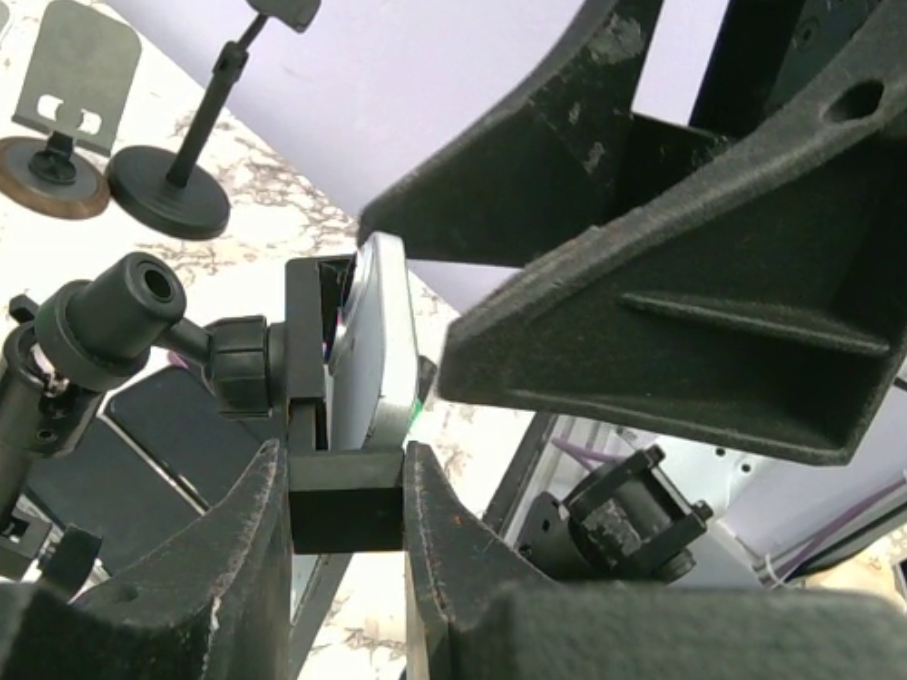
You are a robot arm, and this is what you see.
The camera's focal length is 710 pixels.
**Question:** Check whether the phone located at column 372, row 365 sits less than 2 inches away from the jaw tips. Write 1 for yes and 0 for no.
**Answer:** 1

